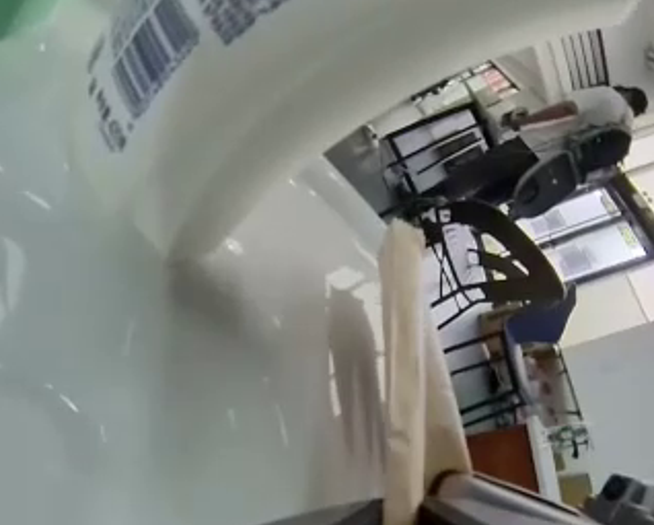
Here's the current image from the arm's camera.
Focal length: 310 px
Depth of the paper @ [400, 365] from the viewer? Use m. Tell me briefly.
In camera coordinates, the paper @ [400, 365] has a depth of 0.10 meters.
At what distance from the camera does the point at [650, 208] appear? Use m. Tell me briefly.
Along the camera's viewing axis, the point at [650, 208] is 2.96 meters out.
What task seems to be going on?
The gripper seems to be handling a beige, cloth-like item on a glossy white surface.
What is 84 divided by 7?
It's 12.
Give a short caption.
A sideways close-up of a shiny white surface and a white object with a barcode, with chairs and a person in the room behind.
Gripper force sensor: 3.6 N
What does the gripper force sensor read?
The gripper force sensor reads 3.6 N.
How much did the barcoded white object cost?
Can't tell from the photo.
